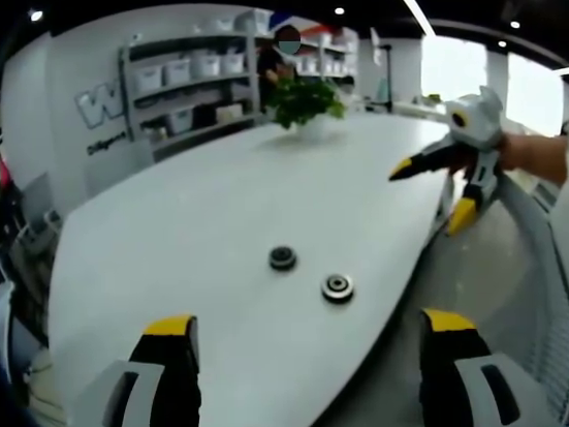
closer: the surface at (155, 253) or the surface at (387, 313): surface at (387, 313)
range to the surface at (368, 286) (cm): 28
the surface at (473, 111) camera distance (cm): 16
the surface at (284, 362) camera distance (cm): 21
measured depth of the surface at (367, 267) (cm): 32
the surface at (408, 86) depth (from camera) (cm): 377
